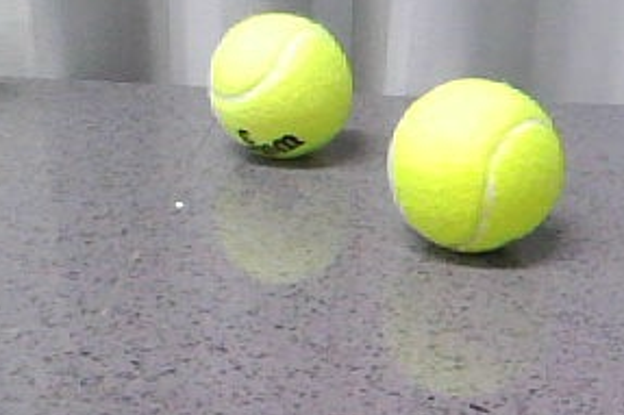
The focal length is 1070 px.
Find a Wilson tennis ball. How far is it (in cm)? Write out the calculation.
Position in the image: (475, 164)
Endpoints: (396, 203), (554, 124)
Size in the image = sqrt((554 - 396)**2 + (203 - 124)**2) = 177 px
Actual size ~ 6.6 cm
Distance from the camera = focal length * actual size / size in the image = 1070 * 6.6 / 177 = 39.9 cm
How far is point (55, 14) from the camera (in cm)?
63.0
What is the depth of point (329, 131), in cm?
51.2
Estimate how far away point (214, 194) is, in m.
0.470
